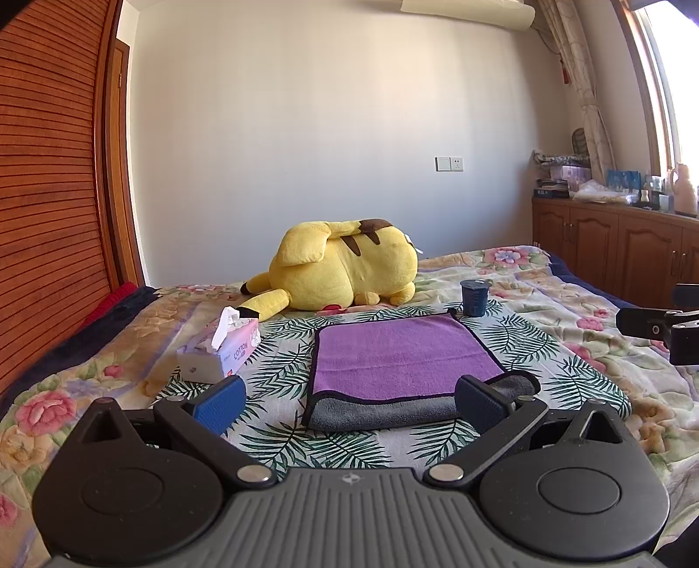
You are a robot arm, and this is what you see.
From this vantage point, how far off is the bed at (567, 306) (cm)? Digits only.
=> 68.4
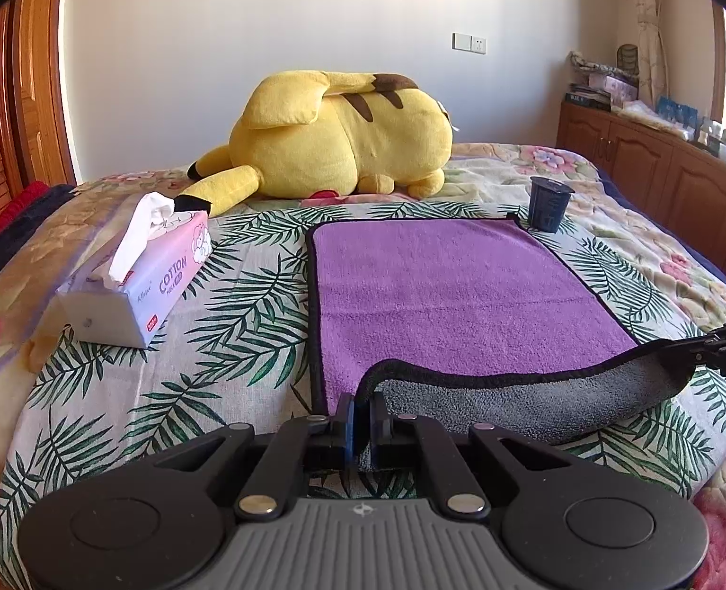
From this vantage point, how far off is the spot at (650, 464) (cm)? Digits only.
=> 14.5
